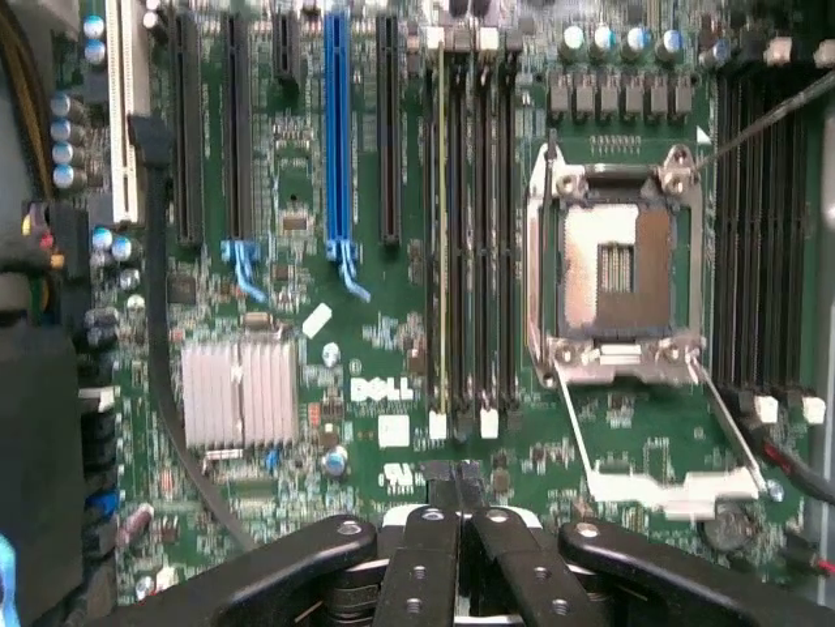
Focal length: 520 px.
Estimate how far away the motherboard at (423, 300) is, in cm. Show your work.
Actual size ≈ 30.9 cm
Opposite edges: (95, 302), (814, 298)
Size in pixels = √((814 − 95)² + (302 − 298)²) = 719 px
Distance = focal length × actual size ÷ size in pixels = 520 × 30.9 ÷ 719 = 22.3 cm
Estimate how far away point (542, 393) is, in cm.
22.2
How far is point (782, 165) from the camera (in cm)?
21.9
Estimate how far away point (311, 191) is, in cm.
21.4
